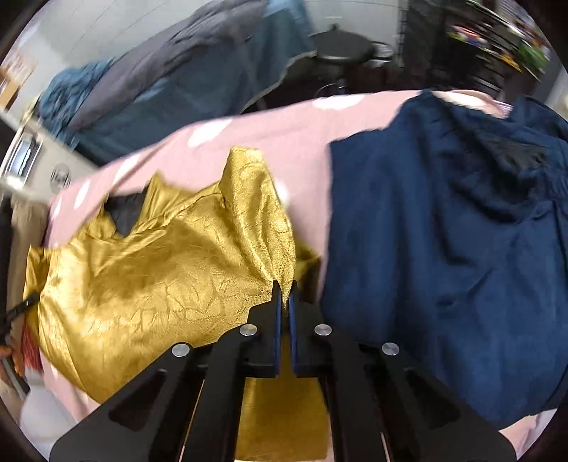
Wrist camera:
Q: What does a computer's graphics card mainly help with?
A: Rendering images and video
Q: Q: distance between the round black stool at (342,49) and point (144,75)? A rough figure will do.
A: 0.80 m.
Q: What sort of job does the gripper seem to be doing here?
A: Handling or folding clothes
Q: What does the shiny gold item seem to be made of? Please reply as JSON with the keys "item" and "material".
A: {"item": "shiny gold item", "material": "fabric"}
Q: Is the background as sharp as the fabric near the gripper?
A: No, it's blurrier
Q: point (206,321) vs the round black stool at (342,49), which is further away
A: The round black stool at (342,49).
